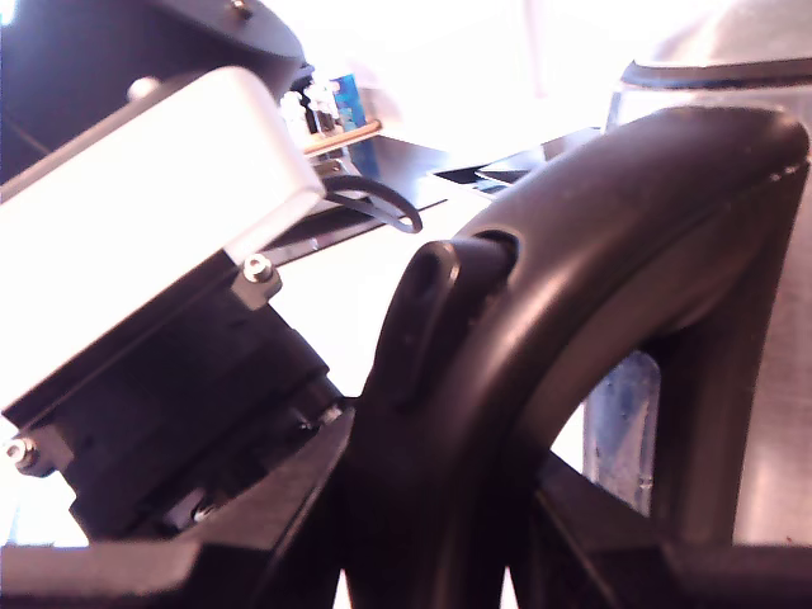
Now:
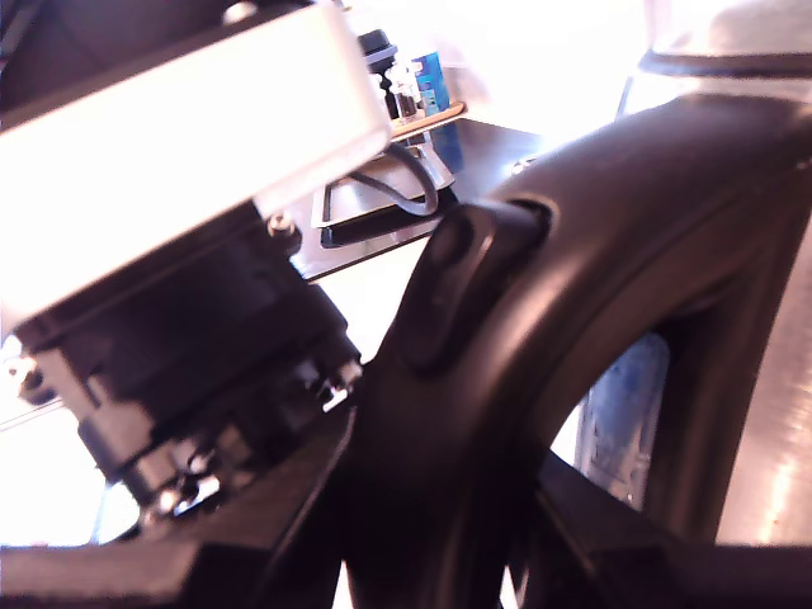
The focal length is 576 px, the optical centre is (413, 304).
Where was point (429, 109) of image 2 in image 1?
[347, 126]
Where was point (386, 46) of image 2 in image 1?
[303, 66]
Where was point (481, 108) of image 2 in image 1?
[394, 125]
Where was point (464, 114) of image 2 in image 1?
[380, 131]
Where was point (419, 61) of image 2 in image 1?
[336, 81]
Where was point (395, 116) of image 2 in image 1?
[314, 130]
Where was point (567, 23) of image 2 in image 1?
[466, 57]
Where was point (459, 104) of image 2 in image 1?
[375, 122]
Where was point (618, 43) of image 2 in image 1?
[507, 76]
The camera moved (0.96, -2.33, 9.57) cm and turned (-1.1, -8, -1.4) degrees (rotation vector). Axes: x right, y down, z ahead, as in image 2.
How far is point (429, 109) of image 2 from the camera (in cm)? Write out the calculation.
Same point in image 1: (347, 126)
Lens distortion: small
Corrected for the turn = (347, 126) rotated by (1.1, 8, 1.4) degrees = (432, 114)
Parallax in y = 114 - 109 = 5 px, too small to triangulate
Estimated depth ≈ 113.2 cm
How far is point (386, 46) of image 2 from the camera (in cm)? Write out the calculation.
Same point in image 1: (303, 66)
Lens distortion: small
Corrected for the turn = (303, 66) rotated by (1.1, 8, 1.4) degrees = (390, 55)
Parallax in y = 55 - 46 = 9 px, too small to triangulate
Estimated depth ≈ 115.6 cm
